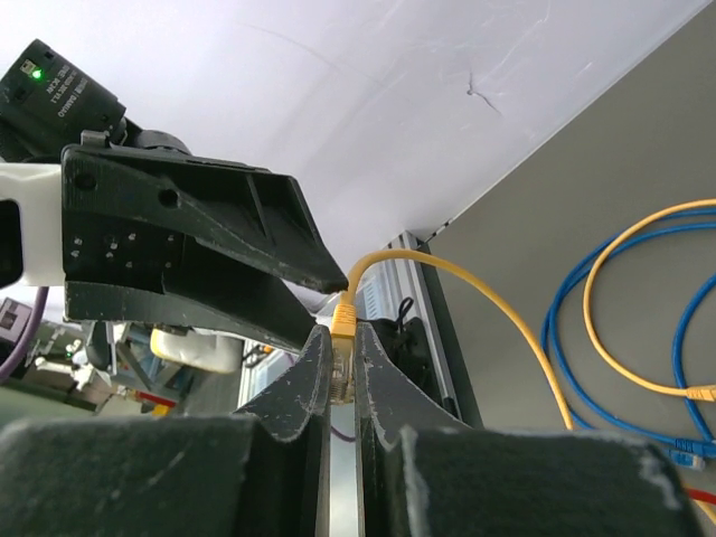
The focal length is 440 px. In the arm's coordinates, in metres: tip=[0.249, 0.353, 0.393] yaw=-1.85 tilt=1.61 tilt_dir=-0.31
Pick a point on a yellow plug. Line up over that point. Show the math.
Yellow plug: at (344, 316)
Where the gripper would land: (705, 524)
Offset right in the picture ≈ 0.002 m
Offset up in the picture ≈ 0.003 m
Picture right, in the arm's axes = (cos(yaw), sin(yaw)) = (cos(-1.85), sin(-1.85)) = (-0.276, -0.961)
Picture up, in the arm's axes = (-sin(yaw), cos(yaw)) = (0.961, -0.276)
Move = offset right * picture right + offset up * picture up = 0.002 * (-0.276, -0.961) + 0.003 * (0.961, -0.276) = (0.002, -0.003) m
Target = tip + move = (0.249, 0.353) + (0.002, -0.003) = (0.251, 0.350) m
Distance to move = sqrt(0.002^2 + (-0.003)^2) = 0.004 m
Lined up to begin with (within 0.02 m)? 0.004 < 0.02, so yes
